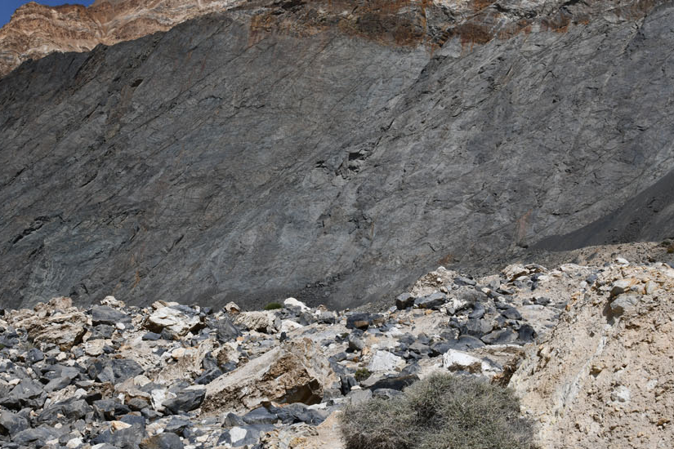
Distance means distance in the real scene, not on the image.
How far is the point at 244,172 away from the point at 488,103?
35.1 ft

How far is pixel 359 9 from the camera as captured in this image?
121ft

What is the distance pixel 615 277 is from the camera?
606cm

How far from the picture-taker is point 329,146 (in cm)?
3180

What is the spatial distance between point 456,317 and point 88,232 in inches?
946

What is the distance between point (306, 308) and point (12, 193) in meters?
24.9

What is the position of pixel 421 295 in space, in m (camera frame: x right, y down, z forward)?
(1.59, 1.37, 13.93)

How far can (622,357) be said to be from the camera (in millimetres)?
5332

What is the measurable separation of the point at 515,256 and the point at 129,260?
15526 millimetres

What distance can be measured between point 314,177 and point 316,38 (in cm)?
923

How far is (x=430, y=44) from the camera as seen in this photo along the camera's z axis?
115ft

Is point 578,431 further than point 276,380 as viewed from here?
No

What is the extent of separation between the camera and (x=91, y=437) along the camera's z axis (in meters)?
8.09

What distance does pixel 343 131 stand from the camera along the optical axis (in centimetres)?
3247

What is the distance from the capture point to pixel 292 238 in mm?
28495

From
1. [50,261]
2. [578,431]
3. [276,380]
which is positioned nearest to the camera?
[578,431]

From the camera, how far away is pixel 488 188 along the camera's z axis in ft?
91.3

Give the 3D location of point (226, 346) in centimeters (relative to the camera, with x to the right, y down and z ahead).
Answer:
(-163, 180, 1051)

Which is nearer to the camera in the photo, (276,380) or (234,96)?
(276,380)

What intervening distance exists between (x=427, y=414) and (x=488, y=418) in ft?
1.56

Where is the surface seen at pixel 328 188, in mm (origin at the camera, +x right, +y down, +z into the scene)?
(-423, -1439, 29988)

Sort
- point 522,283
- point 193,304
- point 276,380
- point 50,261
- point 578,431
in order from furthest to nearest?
point 50,261
point 193,304
point 522,283
point 276,380
point 578,431

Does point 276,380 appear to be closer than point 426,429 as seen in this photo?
No
